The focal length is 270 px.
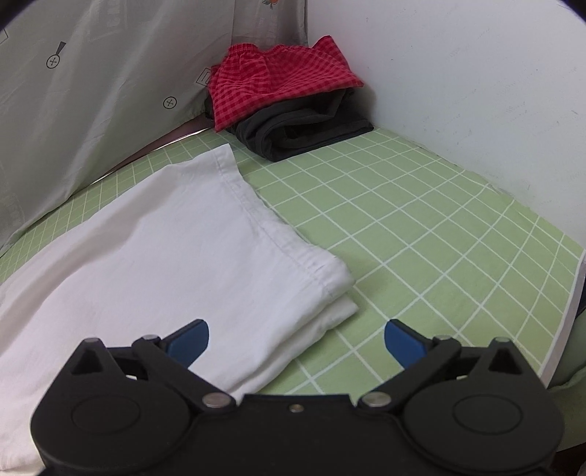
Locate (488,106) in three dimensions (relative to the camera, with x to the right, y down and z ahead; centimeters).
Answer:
(24.6, -19.3, 25.2)

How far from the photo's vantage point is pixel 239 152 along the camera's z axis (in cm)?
42.1

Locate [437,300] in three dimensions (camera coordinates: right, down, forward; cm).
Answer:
(11.6, 3.8, 20.8)

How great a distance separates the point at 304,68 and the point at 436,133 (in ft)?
0.864

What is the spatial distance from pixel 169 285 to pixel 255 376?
127mm

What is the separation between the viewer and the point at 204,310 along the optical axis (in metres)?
0.218

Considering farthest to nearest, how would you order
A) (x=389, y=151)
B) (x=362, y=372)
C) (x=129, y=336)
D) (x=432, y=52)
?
(x=389, y=151) > (x=432, y=52) > (x=129, y=336) > (x=362, y=372)

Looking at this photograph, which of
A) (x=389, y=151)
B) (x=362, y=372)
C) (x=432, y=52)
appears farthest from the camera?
(x=389, y=151)

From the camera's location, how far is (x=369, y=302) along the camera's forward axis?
21.4 centimetres

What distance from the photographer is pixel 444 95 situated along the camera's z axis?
30.2cm

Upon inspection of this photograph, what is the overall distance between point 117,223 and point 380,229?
313 mm

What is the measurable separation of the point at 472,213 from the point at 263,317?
0.873 ft

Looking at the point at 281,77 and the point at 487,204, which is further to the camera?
the point at 281,77

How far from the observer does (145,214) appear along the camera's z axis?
31.3 centimetres

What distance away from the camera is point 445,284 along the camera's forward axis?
0.714 feet

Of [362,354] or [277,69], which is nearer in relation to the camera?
[362,354]

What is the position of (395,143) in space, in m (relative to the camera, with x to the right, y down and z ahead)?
(0.160, -0.187, 0.409)

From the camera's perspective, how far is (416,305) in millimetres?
206

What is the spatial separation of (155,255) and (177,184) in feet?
0.369

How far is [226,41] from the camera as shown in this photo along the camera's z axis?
400 millimetres

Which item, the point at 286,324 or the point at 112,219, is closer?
the point at 286,324

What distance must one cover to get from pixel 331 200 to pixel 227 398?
0.277 meters

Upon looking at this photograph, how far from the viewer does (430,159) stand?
0.368 meters
